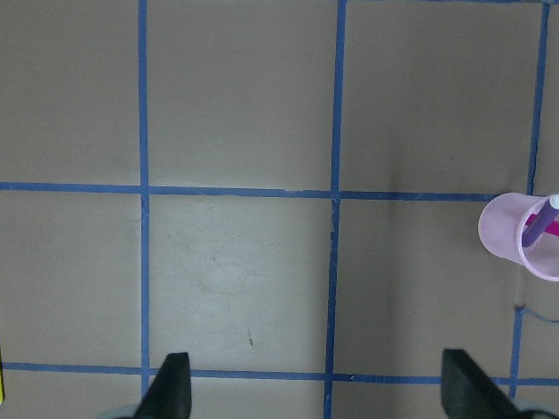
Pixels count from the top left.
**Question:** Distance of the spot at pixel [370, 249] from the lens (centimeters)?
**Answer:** 52.4cm.

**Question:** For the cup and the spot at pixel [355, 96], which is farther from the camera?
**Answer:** The spot at pixel [355, 96].

